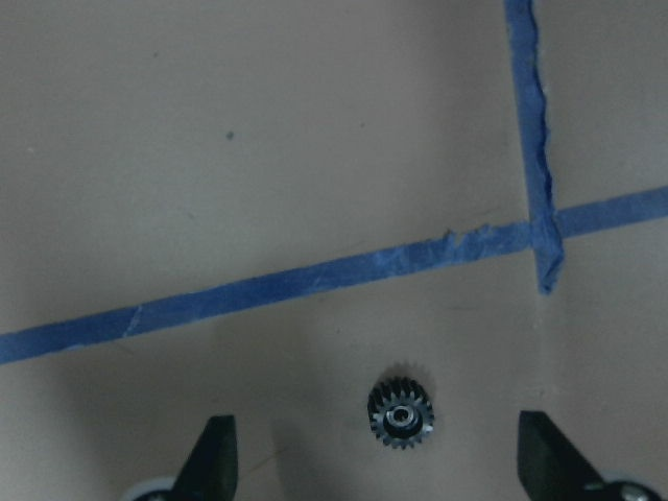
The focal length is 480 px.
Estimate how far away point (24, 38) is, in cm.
14.1
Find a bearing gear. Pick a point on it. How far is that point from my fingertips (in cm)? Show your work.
Where the fingertips would meet: pixel (374, 426), depth ≈ 16.0 cm
Bearing gear: pixel (400, 406), depth ≈ 16.5 cm
Forward = object depth − fingertip depth = 16.5 − 16.0 = 0.5 cm
Right of the fingertips ≈ 0.9 cm
Down from the fingertips ≈ -0.5 cm
Distance = √(forward² + right² + down²) = √(0.5² + 0.9² + (-0.5)²) = 1.1 cm
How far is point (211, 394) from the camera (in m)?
0.167
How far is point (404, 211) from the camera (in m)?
0.156
